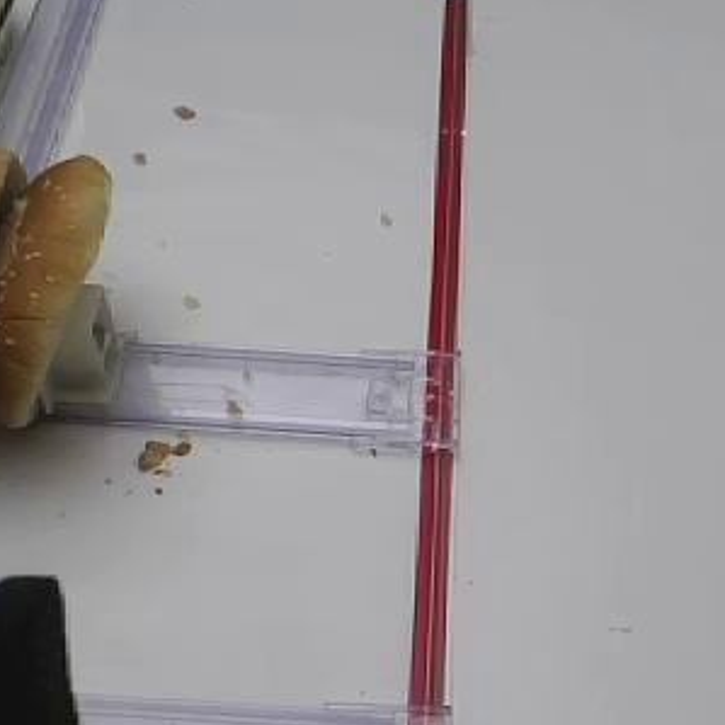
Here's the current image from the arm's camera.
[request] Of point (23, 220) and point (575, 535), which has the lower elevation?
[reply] Point (575, 535)
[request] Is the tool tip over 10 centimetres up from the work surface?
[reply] Yes
